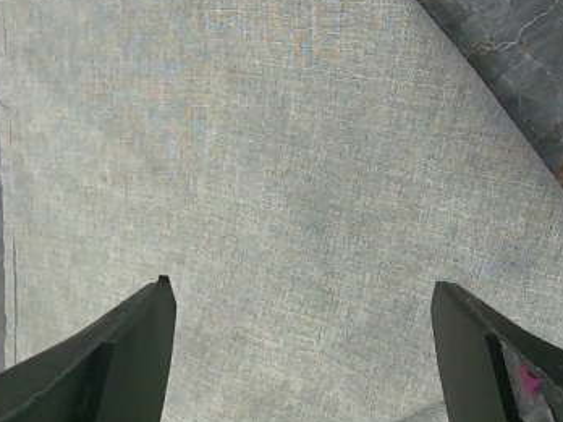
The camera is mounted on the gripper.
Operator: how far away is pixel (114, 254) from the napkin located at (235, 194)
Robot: Close to 0.082 metres.
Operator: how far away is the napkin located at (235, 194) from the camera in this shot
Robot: It's about 0.275 metres away.
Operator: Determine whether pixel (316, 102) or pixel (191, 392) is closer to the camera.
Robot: Pixel (316, 102) is in front.
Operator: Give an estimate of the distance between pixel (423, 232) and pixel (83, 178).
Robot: Close to 0.184 metres.
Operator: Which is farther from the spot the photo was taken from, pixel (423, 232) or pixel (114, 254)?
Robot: Pixel (114, 254) lies farther out.
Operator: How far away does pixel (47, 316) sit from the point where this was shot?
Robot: Around 0.351 metres.
